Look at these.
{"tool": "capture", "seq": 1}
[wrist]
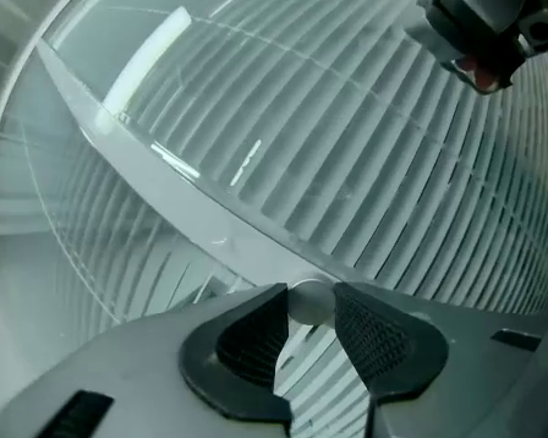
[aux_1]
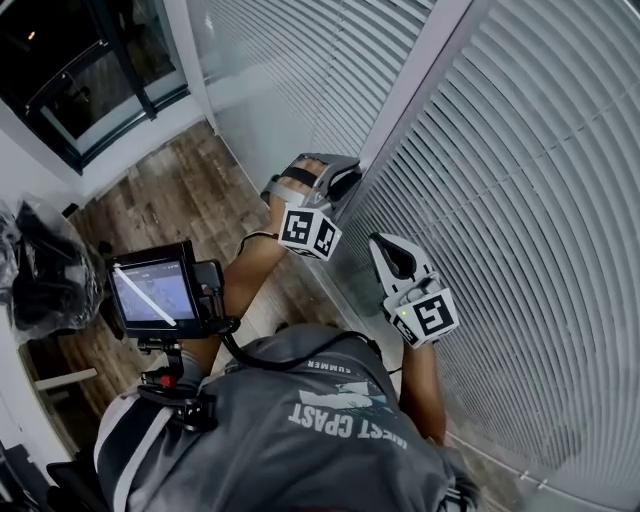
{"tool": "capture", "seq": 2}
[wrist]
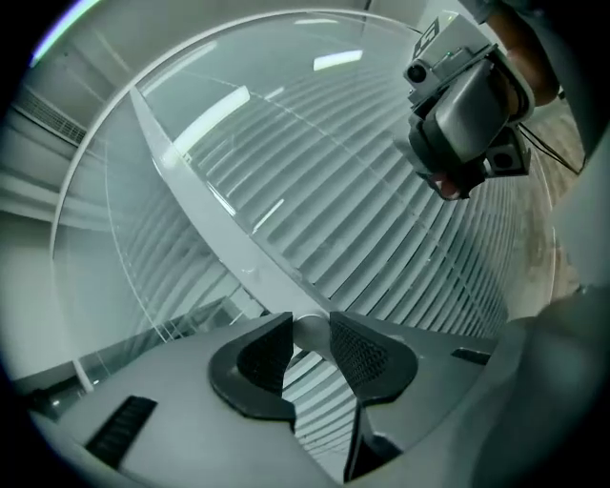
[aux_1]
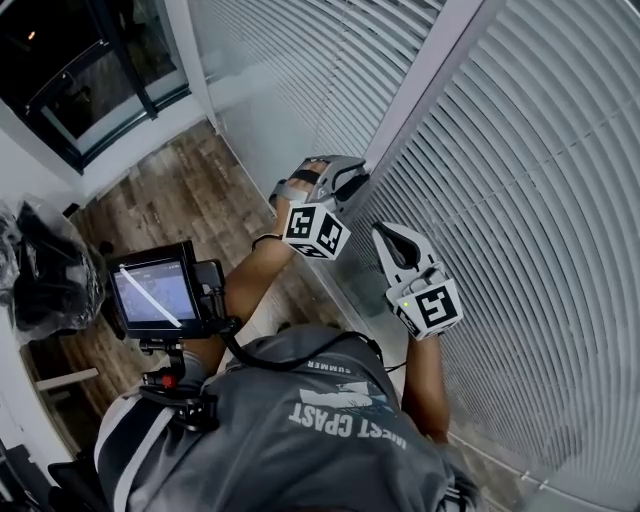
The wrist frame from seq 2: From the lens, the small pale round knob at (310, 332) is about 110 millimetres away.
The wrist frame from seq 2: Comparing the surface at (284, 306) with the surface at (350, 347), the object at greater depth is the surface at (284, 306).
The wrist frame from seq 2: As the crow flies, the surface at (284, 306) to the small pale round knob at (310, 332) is 31 millimetres.
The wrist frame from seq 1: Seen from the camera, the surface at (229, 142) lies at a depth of 147 millimetres.
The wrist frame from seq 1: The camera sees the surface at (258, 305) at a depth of 78 millimetres.
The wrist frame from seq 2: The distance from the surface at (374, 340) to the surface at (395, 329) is 16 millimetres.
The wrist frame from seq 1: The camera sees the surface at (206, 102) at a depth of 149 millimetres.
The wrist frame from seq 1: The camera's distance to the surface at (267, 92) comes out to 143 millimetres.
